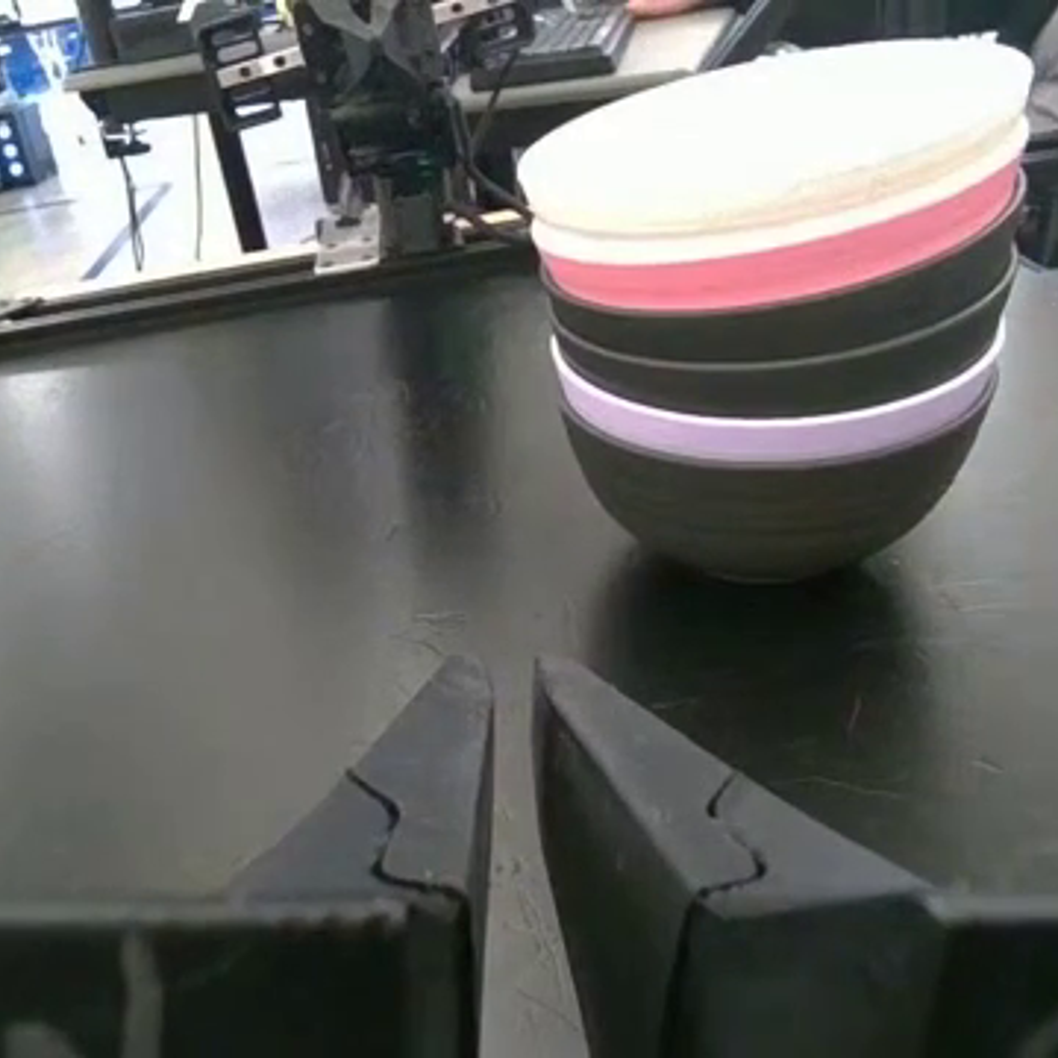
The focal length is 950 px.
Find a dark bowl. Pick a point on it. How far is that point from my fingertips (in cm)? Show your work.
Where the fingertips would meet: at (513, 704), depth ≈ 11.0 cm
Dark bowl: at (759, 524), depth ≈ 30.5 cm
Ahead = object depth - fingertip depth = 30.5 - 11.0 = 19.5 cm
Right of the fingertips ≈ 9.7 cm
Down from the fingertips ≈ -2.3 cm
Total distance = √(ahead² + right² + down²) = √(19.5² + 9.7² + (-2.3)²) = 21.9 cm
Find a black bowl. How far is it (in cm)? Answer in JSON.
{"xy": [850, 318], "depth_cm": 26.2}
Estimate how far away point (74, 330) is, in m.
0.75
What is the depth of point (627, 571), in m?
0.38
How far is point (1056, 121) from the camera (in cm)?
76.8
